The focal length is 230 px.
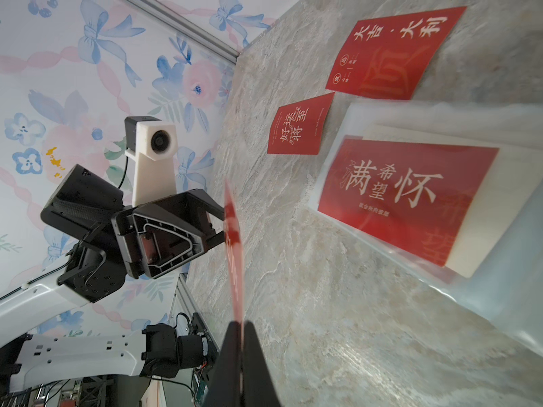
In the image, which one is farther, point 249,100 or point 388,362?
point 249,100

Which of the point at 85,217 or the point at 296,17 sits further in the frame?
the point at 296,17

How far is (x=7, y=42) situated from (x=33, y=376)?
2.248 feet

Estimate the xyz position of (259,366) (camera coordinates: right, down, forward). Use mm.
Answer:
(-4, 46, 68)

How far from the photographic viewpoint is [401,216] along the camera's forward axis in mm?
231

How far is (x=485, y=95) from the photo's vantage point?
22.8 centimetres

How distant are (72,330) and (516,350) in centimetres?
92.7

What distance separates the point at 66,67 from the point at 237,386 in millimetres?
808

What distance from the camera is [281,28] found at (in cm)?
53.7

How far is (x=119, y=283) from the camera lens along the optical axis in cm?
28.8

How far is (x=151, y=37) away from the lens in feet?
2.103

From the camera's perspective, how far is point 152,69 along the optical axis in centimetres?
65.2

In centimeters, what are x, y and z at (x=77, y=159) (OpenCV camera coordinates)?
(-53.5, -11.3, 57.1)

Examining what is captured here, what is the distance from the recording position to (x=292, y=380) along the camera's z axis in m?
0.327

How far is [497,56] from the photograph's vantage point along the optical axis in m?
0.227

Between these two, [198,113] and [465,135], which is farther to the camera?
[198,113]

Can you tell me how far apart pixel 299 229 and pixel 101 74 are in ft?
2.200

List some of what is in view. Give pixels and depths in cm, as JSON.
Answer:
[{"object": "album", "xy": [516, 247], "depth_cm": 17.8}]
